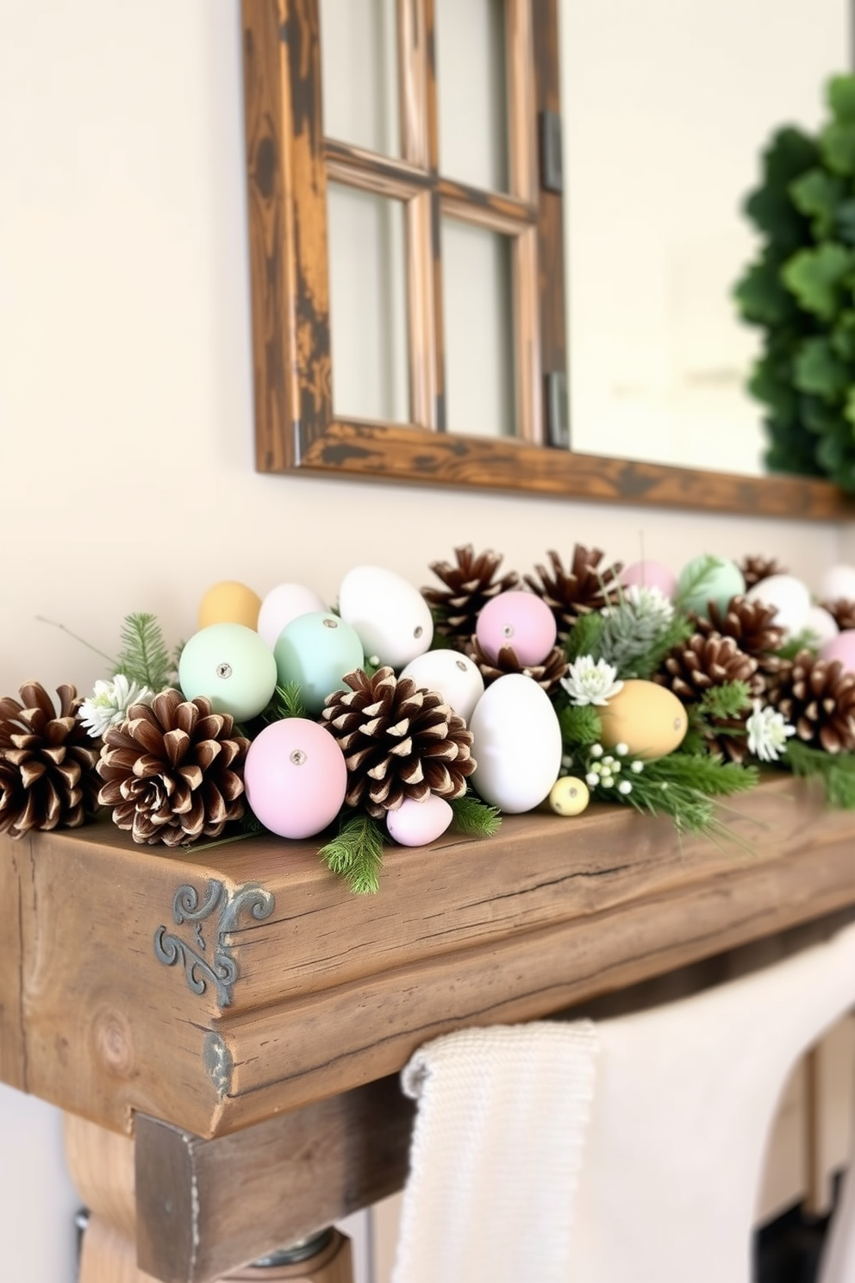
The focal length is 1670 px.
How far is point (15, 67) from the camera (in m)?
0.861
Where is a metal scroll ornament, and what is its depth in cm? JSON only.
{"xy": [209, 935], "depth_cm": 66.8}
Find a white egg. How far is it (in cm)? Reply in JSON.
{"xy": [515, 744], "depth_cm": 78.1}
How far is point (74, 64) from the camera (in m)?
0.888
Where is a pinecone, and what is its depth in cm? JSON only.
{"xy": [173, 770], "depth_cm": 70.8}
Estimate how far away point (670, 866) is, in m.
0.874
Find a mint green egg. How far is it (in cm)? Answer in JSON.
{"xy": [317, 656], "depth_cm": 77.6}
